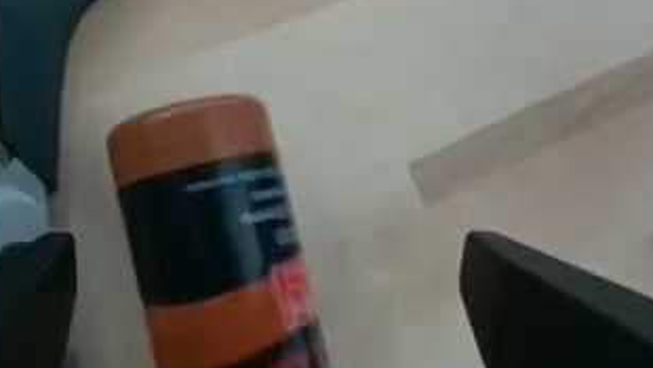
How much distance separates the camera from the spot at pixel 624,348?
From the viewpoint of this photo, the spot at pixel 624,348 is 7.9 cm away.
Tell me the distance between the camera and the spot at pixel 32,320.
From the lens, the spot at pixel 32,320 is about 8.3 cm away.
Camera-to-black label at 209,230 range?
The black label at 209,230 is at a depth of 12.2 cm.
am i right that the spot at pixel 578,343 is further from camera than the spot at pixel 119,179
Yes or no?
no
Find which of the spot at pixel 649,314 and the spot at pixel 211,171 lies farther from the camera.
Depth comparison of the spot at pixel 649,314 and the spot at pixel 211,171: the farther is the spot at pixel 211,171.
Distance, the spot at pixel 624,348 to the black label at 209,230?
The spot at pixel 624,348 and the black label at 209,230 sit about 6.8 cm from each other.
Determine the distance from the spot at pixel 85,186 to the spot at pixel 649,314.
The vector from the spot at pixel 85,186 to the spot at pixel 649,314 has a length of 10.9 cm.
